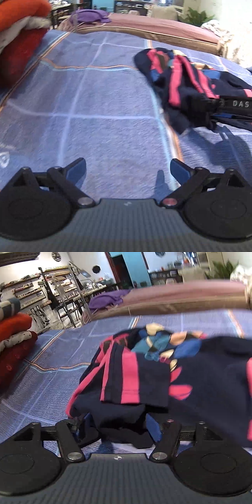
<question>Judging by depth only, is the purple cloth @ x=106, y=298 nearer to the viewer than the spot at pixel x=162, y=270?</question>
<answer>Yes</answer>
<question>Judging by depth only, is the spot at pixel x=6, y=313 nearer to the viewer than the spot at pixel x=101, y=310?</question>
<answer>Yes</answer>
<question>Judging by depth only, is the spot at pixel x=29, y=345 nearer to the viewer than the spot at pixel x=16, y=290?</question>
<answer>Yes</answer>
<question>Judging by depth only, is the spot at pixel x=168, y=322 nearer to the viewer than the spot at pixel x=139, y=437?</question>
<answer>No</answer>
